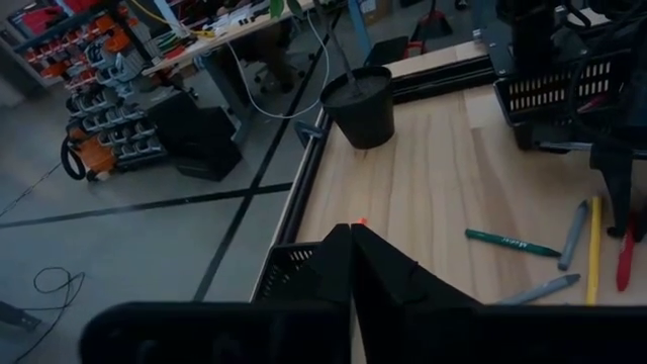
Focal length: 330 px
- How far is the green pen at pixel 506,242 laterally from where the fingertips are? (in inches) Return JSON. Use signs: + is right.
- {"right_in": 7.0}
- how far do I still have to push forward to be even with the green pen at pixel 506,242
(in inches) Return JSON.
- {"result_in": 7.9}
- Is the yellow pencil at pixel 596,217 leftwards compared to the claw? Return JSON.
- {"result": false}
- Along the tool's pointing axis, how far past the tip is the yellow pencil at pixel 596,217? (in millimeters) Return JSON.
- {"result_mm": 196}
